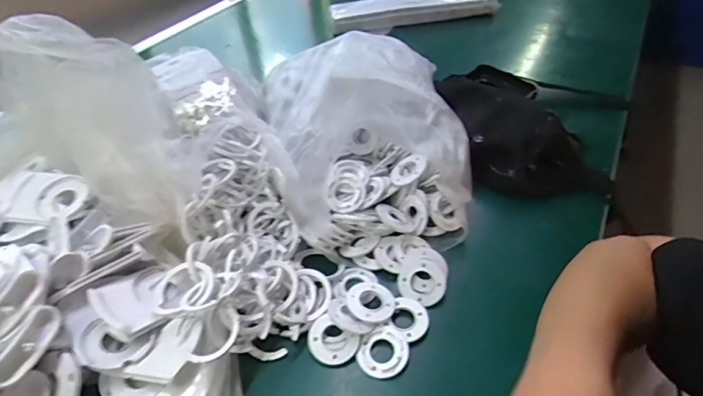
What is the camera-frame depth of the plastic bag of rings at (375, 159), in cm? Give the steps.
Edge pixels: (360, 31), (360, 264)
Physical size parallel to the image plane ≈ 28.0 cm
Size in pixels = 264 − 31 = 233 px
Focal length ≈ 420 px
Distance from the camera = focal length × physical size / size in pixels = 420 × 28.0 / 233 = 50.5 cm
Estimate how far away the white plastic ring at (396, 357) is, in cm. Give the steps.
Edge pixels: (356, 353), (409, 353)
Physical size parallel to the image plane ≈ 4.6 cm
Size in pixels = 409 − 356 = 53 px
Distance from the camera = focal length × physical size / size in pixels = 420 × 4.6 / 53 = 36.5 cm
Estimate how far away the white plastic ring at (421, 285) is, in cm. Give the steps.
Edge pixels: (396, 282), (446, 282)
Physical size parallel to the image plane ≈ 4.8 cm
Size in pixels = 446 − 396 = 50 px
Distance from the camera = focal length × physical size / size in pixels = 420 × 4.8 / 50 = 40.3 cm
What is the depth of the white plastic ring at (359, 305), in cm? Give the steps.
Edge pixels: (345, 302), (394, 302)
Physical size parallel to the image plane ≈ 4.5 cm
Size in pixels = 394 − 345 = 49 px
Distance from the camera = focal length × physical size / size in pixels = 420 × 4.5 / 49 = 38.6 cm
